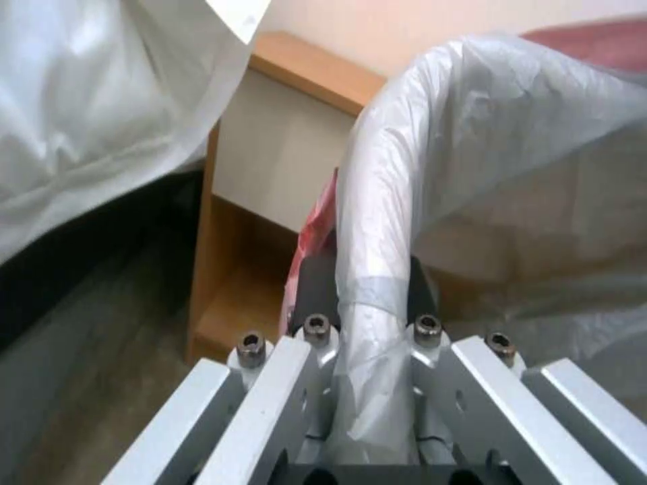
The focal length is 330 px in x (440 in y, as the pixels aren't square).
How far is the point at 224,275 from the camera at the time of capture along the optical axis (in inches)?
27.26

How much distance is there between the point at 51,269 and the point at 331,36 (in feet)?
1.941

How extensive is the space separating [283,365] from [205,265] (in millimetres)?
513

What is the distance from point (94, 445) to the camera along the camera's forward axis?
0.479 meters

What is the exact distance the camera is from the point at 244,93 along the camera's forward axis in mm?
432

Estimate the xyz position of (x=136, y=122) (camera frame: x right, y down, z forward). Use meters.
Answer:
(-0.159, -0.075, 0.278)

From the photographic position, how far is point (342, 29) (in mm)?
702

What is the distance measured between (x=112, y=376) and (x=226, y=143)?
36.3cm

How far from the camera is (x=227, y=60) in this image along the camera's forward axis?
1.011 feet

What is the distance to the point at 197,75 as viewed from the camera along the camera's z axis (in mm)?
312

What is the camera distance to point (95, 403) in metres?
0.514

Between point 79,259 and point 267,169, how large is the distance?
0.805 ft

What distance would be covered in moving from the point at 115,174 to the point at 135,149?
0.023 metres

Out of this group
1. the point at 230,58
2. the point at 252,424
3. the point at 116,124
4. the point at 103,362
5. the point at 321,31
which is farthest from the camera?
the point at 321,31

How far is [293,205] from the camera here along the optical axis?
480 millimetres

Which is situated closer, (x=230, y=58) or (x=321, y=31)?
(x=230, y=58)

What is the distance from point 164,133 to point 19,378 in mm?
296

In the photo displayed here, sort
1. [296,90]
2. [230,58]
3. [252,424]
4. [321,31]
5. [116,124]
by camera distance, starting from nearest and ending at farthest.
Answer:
[252,424] < [116,124] < [230,58] < [296,90] < [321,31]

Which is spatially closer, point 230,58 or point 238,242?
point 230,58

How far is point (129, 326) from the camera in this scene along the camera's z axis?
0.626 meters

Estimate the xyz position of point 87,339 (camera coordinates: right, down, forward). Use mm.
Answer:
(-416, 133, 576)

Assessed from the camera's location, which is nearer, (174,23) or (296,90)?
(174,23)

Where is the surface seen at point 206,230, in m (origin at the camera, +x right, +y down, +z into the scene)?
(-0.186, -0.011, 0.523)
